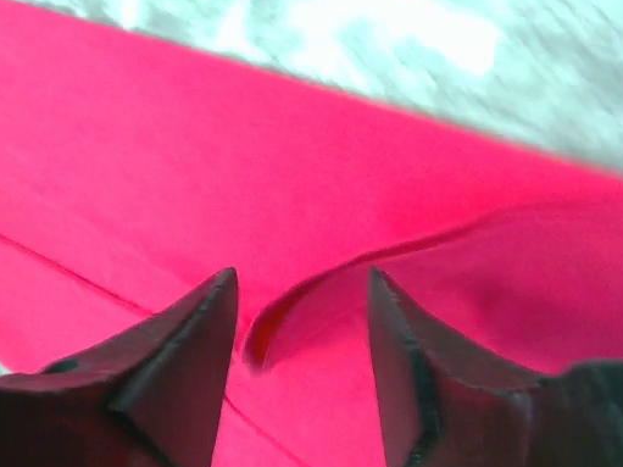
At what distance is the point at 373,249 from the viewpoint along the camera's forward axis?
0.192m

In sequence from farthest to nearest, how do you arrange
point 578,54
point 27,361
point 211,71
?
point 27,361, point 211,71, point 578,54

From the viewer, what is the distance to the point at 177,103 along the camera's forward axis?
0.741ft

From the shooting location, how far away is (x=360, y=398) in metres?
0.212

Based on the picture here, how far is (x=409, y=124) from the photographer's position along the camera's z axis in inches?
6.86

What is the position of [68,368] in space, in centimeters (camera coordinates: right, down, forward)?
(-3.7, 2.1, 7.4)

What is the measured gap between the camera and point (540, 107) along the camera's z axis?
15.6 cm

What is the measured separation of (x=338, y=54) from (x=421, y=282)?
0.309ft

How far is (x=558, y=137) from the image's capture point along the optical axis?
156 mm

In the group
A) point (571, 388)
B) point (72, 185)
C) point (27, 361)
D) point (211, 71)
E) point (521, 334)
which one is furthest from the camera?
point (27, 361)

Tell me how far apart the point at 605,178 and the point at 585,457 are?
140 mm

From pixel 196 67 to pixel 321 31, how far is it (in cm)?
6.4

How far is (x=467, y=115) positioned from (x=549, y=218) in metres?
0.045

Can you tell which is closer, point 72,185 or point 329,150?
point 329,150

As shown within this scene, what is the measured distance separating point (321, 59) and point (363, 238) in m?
0.073

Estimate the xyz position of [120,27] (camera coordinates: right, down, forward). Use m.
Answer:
(-0.094, -0.101, 0.232)

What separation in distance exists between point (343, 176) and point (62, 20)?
17.8 cm

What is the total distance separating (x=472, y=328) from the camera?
0.181 meters

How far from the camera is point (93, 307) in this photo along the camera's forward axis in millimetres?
289

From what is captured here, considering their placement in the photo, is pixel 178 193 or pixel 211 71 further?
pixel 178 193

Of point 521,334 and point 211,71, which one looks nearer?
point 521,334

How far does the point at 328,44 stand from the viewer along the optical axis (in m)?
0.185

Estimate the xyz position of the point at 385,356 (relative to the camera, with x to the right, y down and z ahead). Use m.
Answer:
(0.017, 0.028, 0.109)
